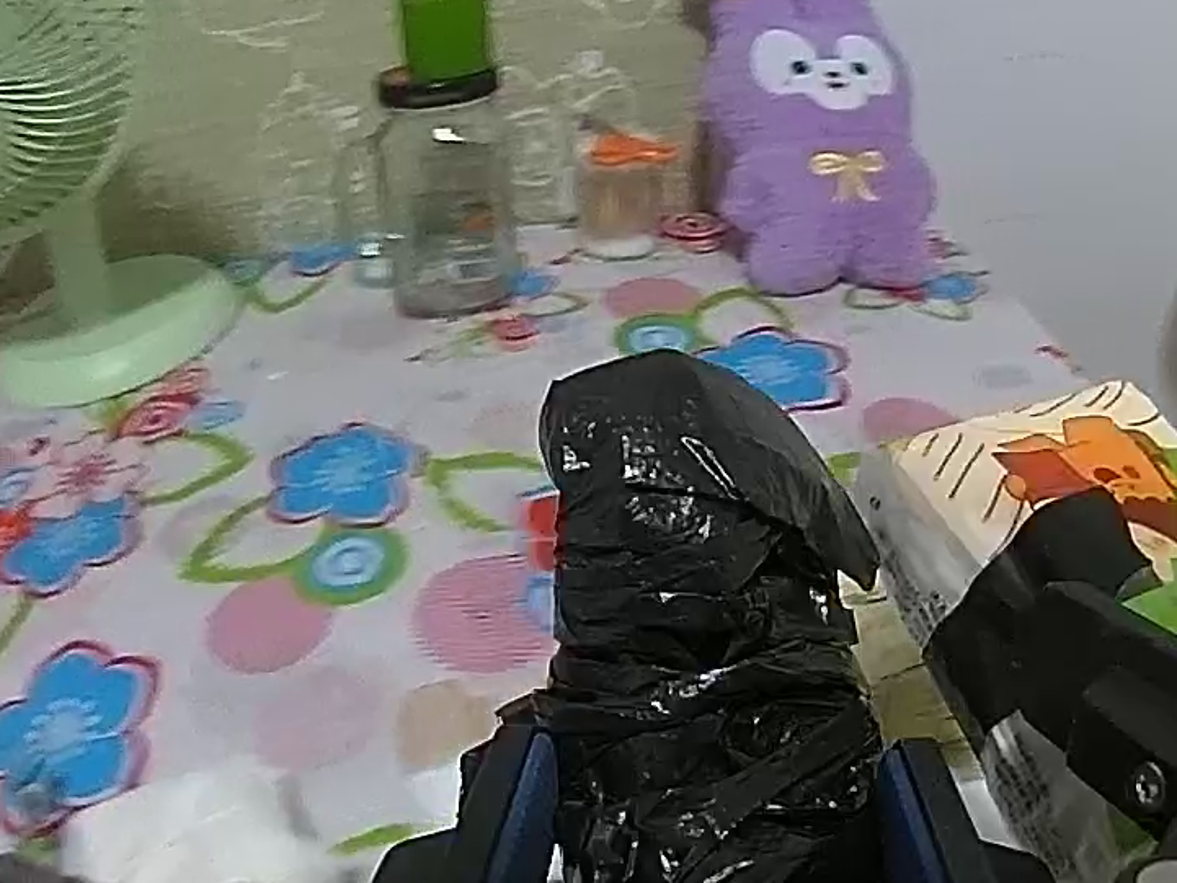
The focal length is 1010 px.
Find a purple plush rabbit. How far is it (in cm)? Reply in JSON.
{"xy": [821, 141], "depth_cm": 57.0}
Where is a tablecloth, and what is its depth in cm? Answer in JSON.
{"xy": [79, 565], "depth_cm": 38.5}
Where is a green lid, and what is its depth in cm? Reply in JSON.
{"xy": [444, 31], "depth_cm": 48.1}
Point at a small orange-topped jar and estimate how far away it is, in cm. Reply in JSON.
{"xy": [626, 190], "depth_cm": 59.2}
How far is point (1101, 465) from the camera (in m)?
0.137
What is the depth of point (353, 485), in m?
0.434
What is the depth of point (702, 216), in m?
0.696
